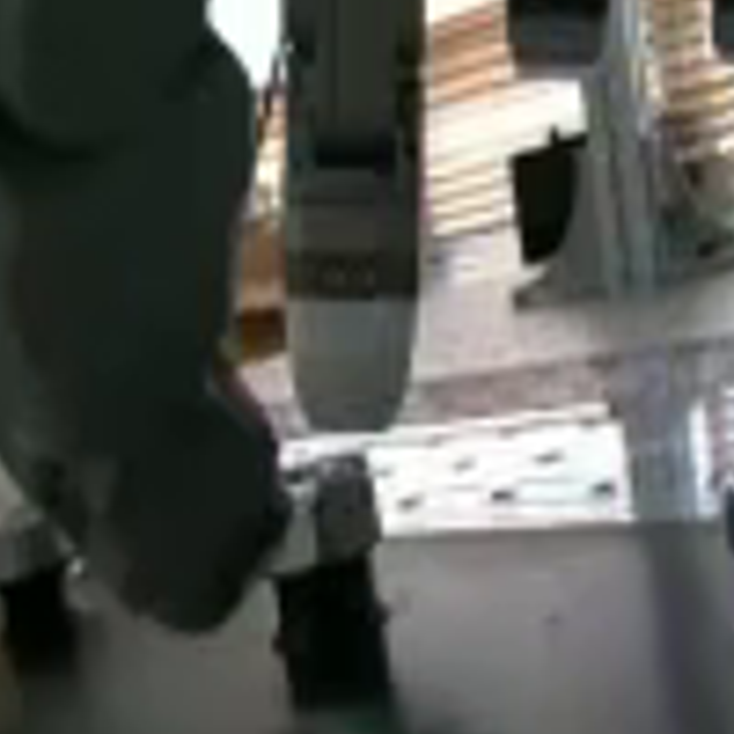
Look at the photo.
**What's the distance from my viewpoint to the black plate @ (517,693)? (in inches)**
4.5in

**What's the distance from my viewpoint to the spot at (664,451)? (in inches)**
8.5in

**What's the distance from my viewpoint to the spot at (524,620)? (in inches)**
5.2in

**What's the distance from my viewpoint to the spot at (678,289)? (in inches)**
18.8in

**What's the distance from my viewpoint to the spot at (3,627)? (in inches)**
7.6in

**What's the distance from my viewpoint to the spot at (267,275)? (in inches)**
128.7in

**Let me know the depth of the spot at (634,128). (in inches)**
20.3in

